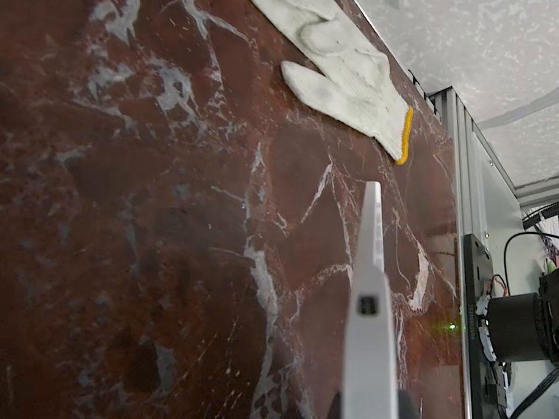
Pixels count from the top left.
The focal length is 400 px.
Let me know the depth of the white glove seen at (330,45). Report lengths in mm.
297mm

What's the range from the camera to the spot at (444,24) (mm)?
464mm

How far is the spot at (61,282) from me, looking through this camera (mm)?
161mm

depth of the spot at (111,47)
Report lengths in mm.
192mm

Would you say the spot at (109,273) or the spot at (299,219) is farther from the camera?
The spot at (299,219)

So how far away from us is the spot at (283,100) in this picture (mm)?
266mm

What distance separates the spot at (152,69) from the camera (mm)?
203mm

